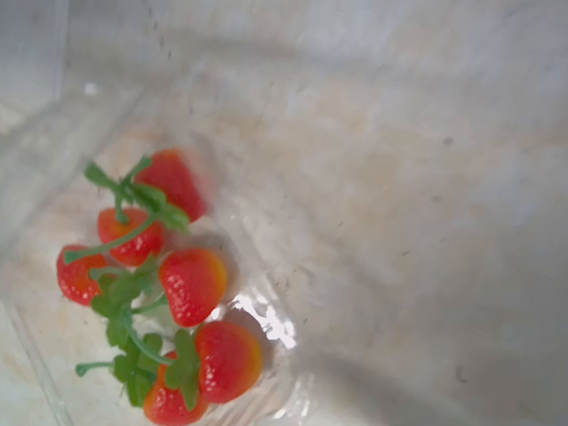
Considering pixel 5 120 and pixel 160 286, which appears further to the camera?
pixel 5 120

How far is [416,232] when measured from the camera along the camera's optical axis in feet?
0.366

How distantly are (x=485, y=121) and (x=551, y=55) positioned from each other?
2.1 centimetres

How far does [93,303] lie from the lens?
0.129 meters

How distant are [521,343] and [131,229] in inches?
4.95

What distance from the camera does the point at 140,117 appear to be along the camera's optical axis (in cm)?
14.6

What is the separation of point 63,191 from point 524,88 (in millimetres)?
174

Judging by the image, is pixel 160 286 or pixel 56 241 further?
pixel 56 241

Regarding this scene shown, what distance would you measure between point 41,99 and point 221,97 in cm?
9.0

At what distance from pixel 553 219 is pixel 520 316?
0.088ft

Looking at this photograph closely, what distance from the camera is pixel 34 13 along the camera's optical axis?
0.163 m

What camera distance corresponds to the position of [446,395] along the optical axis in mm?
110

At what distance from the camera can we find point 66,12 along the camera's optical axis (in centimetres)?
15.6

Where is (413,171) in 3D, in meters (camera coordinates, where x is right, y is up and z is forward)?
(0.039, 0.011, 0.111)

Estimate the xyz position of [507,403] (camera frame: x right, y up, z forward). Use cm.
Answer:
(6.5, -5.2, 10.5)

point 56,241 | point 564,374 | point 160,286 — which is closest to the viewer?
point 564,374

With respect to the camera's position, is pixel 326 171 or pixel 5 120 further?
pixel 5 120

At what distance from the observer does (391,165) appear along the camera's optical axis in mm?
113

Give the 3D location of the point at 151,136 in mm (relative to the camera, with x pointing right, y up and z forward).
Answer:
(-51, 27, 144)

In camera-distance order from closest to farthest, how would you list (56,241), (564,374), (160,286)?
(564,374), (160,286), (56,241)

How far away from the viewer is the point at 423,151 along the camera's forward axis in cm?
11.0

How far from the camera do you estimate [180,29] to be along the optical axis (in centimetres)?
13.8
